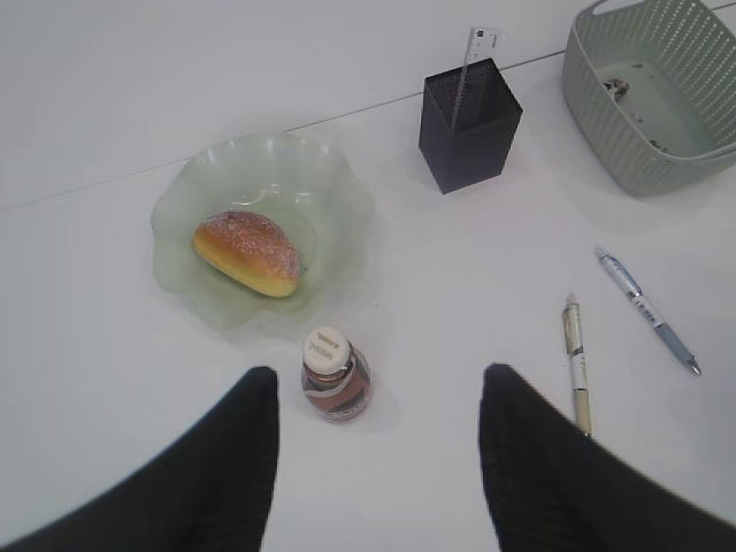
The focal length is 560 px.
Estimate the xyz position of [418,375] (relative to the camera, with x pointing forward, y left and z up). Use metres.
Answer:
(0.540, -0.047, -0.113)

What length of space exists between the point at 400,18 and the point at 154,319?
0.478m

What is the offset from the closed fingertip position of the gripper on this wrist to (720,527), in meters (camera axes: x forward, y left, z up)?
(-0.055, -0.038, 0.001)

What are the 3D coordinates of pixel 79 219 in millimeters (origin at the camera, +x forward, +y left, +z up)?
(625, 316, 42)

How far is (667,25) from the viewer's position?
644 mm

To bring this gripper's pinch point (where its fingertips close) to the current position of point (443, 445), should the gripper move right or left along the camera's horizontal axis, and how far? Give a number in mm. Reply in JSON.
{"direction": "right", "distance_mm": 65}

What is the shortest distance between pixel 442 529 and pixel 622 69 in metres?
0.554

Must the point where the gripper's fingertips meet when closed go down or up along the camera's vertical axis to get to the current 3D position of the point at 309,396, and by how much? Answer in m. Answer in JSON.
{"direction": "down", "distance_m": 0.078}

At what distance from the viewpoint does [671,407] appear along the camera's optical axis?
0.520 metres

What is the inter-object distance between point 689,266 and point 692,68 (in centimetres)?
23.0

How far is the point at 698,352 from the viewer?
540 mm

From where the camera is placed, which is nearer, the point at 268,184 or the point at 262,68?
the point at 268,184

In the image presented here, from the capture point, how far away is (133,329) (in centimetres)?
57.0

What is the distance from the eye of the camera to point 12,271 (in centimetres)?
60.2

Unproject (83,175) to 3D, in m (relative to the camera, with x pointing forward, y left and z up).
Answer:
(0.649, 0.324, 0.094)

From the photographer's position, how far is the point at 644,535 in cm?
6.4

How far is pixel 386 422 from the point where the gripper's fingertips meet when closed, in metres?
0.421

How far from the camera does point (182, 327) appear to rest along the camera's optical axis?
0.569 metres

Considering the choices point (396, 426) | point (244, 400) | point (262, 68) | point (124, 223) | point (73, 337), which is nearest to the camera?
point (244, 400)

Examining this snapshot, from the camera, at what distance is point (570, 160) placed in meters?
0.635

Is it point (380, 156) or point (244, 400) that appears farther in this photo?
point (380, 156)

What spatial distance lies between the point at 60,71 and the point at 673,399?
781 mm

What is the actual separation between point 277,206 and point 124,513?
0.562 m

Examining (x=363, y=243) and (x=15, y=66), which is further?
(x=15, y=66)

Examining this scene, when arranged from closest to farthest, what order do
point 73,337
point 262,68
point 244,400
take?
point 244,400, point 73,337, point 262,68

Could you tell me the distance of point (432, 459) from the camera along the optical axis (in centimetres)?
50.8

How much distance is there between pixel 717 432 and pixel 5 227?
29.22 inches
